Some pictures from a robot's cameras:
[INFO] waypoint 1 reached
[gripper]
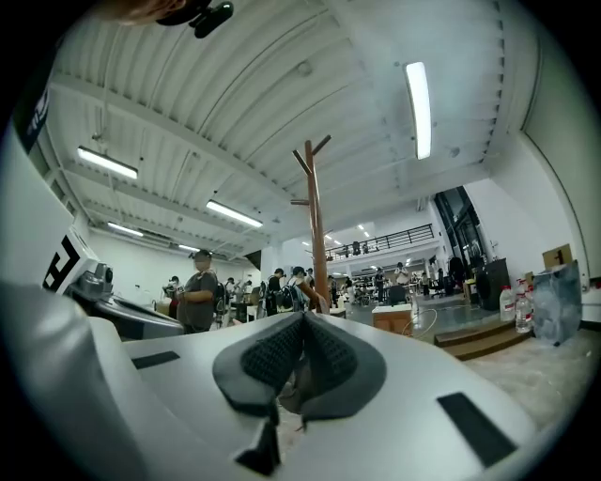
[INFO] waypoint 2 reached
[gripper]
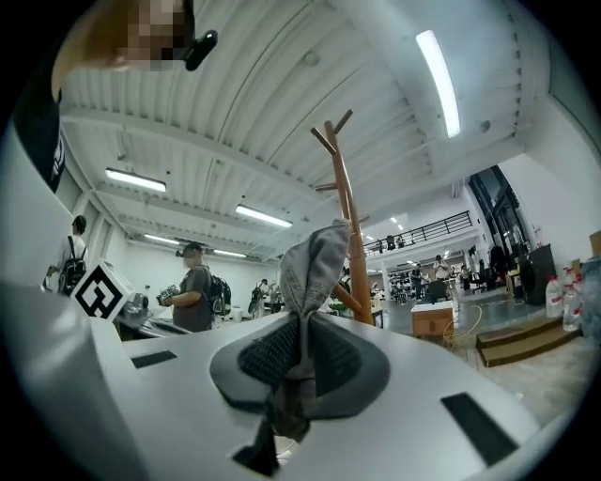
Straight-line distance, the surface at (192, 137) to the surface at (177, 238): 4.56 m.
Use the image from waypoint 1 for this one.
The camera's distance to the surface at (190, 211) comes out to 2.98 m.
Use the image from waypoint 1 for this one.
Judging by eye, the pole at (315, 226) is 0.40 m from the camera.
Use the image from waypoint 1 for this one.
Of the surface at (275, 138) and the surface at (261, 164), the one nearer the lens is the surface at (275, 138).
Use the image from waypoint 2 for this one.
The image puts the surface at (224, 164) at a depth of 2.01 m.
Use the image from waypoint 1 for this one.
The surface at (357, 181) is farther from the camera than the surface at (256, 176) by 0.35 m.
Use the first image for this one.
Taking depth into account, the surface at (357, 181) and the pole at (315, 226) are 2.62 m apart.
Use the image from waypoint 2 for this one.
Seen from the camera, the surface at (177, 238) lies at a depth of 4.31 m.
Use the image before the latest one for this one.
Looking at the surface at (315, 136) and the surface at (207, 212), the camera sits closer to the surface at (315, 136).
